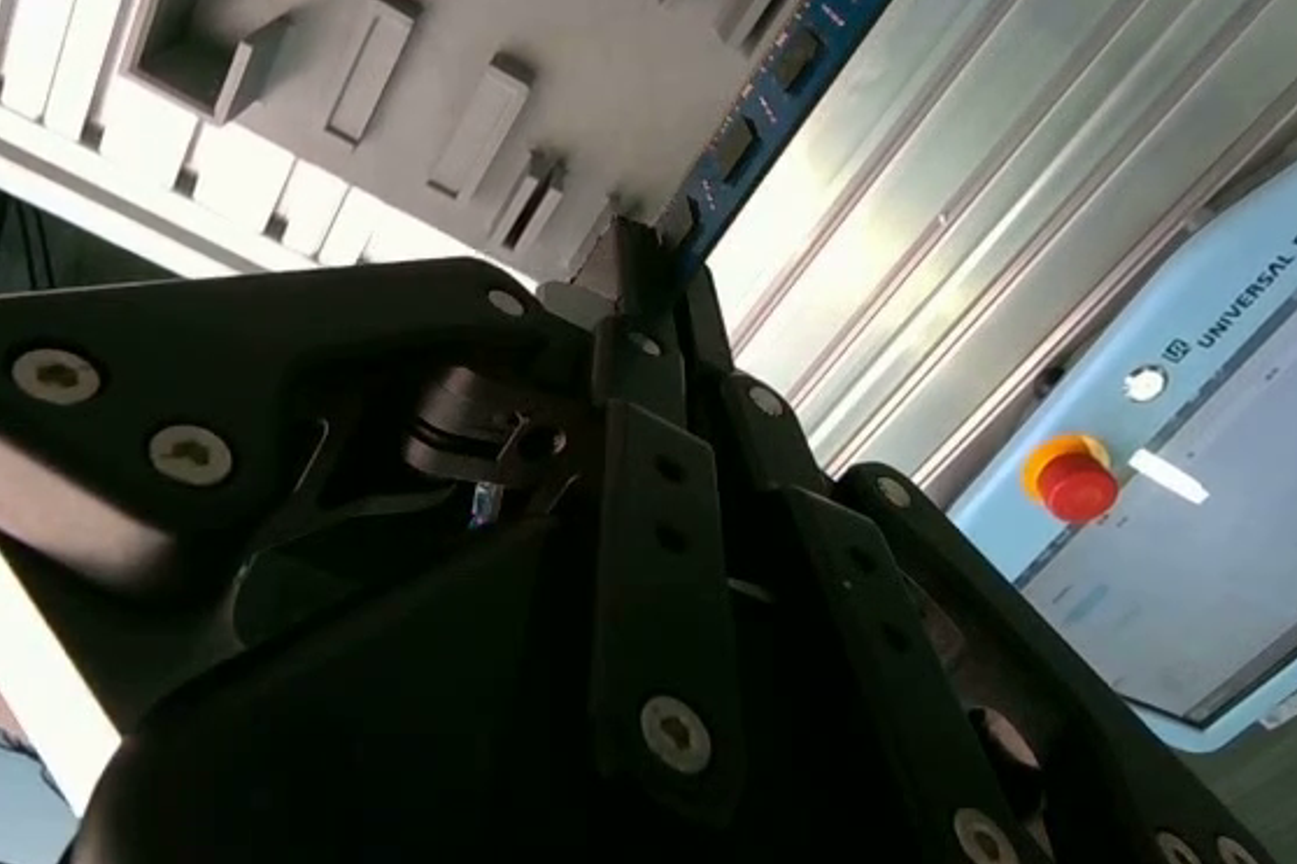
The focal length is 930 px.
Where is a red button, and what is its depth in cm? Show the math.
Position in the image: (1081, 490)
Edges: (1050, 461), (1102, 513)
Apparent size = sqrt((1102 - 1050)^2 + (513 - 461)^2) = 74 px
Physical size ≈ 2.9 cm
Depth = focal length * physical size / apparent size = 930 * 2.9 / 74 = 36.4 cm
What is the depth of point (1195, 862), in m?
0.09
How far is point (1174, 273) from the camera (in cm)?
34.9
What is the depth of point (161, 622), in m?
0.07
